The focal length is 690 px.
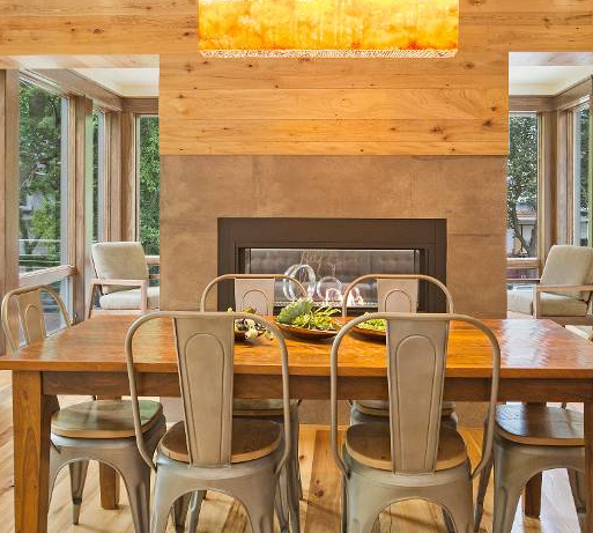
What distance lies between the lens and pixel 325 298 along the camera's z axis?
105 inches

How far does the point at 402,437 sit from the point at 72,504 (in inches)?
60.2

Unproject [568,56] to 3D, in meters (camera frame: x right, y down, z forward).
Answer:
(1.54, -1.19, 3.72)

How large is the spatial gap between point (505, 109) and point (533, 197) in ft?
11.8

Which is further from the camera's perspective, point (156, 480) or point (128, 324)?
point (128, 324)

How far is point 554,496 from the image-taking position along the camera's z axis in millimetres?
2925

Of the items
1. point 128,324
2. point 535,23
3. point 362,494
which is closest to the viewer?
point 362,494

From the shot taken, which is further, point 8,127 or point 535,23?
point 8,127

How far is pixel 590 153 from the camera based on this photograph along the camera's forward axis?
6169mm

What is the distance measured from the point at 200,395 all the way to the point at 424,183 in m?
2.19

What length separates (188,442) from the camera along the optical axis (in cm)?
206

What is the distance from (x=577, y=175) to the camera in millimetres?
6527

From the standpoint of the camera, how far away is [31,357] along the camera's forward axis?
2.17 m

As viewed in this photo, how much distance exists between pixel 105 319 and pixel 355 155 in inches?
65.3

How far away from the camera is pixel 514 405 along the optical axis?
102 inches

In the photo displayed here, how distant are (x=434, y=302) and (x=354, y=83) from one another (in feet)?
4.26

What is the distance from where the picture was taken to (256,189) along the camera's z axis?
3.87m

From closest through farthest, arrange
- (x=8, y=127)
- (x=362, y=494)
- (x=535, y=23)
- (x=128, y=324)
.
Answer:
1. (x=362, y=494)
2. (x=128, y=324)
3. (x=535, y=23)
4. (x=8, y=127)

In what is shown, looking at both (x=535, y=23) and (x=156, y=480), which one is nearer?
(x=156, y=480)

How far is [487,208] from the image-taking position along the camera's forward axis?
148 inches

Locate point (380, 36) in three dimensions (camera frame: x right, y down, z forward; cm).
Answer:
(28, -77, 224)

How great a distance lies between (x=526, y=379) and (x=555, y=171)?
5.42m

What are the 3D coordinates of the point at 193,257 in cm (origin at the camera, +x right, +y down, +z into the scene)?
(-58, -6, 394)
